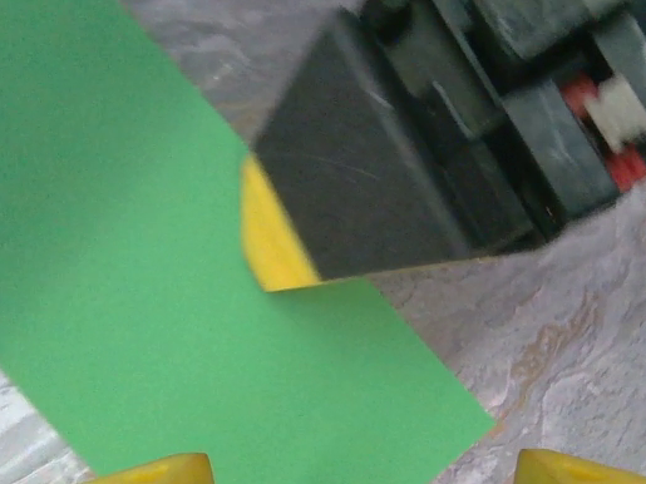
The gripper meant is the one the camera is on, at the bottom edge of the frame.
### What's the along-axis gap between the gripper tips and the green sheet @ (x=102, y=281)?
I'd say 6.9 centimetres.

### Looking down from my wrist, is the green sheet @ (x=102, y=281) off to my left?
Yes.

